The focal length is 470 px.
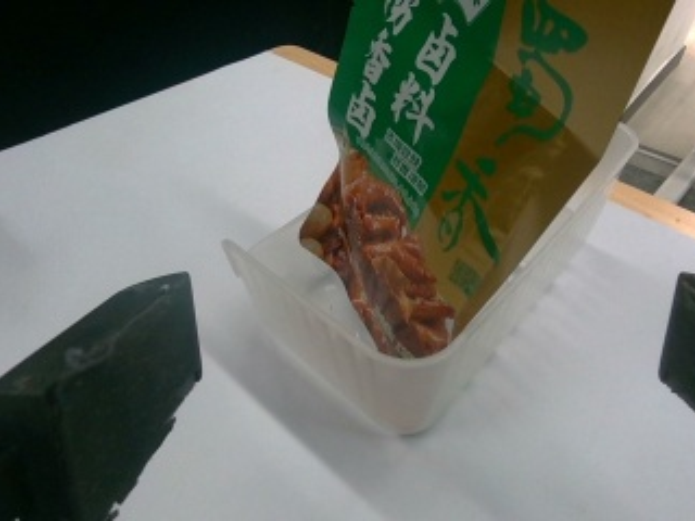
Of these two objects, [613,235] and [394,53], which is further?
[613,235]

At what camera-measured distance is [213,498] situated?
23.7 centimetres

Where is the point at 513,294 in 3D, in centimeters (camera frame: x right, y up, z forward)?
(8.2, -1.7, 22.5)

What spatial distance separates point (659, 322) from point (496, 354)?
113 mm

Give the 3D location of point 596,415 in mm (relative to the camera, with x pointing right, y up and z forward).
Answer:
(138, -86, 249)

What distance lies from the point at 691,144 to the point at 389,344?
1.723 metres

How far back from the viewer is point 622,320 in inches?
11.43

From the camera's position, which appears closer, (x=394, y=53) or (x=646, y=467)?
(x=394, y=53)

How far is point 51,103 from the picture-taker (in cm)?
101.9

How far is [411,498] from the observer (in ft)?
0.750

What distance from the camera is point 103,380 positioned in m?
0.065

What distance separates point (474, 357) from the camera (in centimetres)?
22.9

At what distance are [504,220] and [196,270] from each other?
244 mm

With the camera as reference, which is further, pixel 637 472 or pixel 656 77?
pixel 656 77

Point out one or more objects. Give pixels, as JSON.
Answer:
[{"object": "clear plastic tub", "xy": [385, 367]}]

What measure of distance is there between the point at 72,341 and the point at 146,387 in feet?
0.041

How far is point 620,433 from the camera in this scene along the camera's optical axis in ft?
0.791

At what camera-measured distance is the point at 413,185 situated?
212mm
